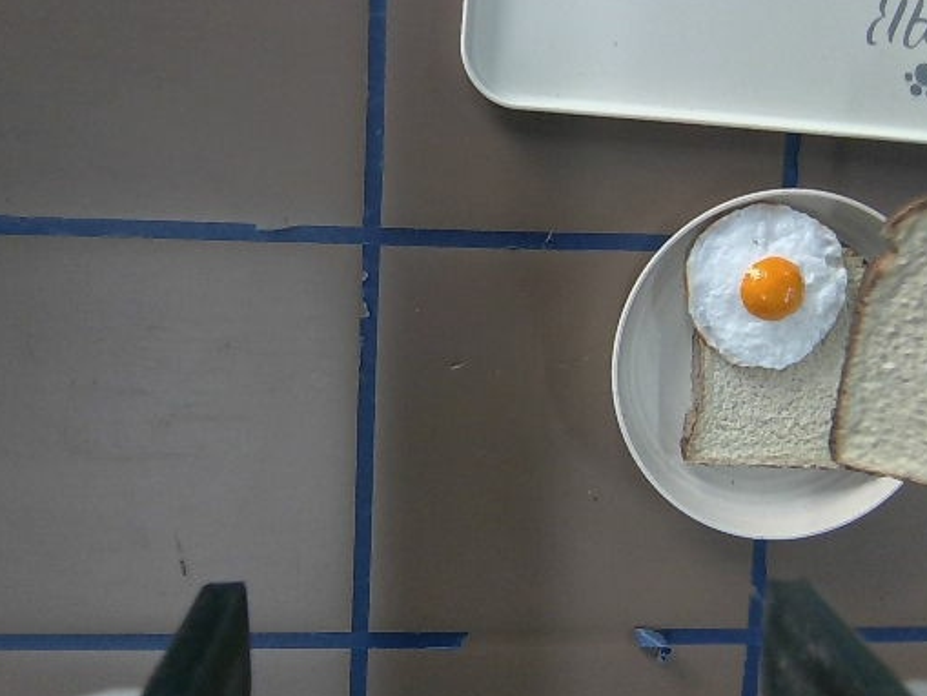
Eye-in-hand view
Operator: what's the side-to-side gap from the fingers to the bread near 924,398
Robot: 18.4 centimeters right to line up with the bread near 924,398.
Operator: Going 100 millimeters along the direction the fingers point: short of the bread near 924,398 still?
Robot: yes
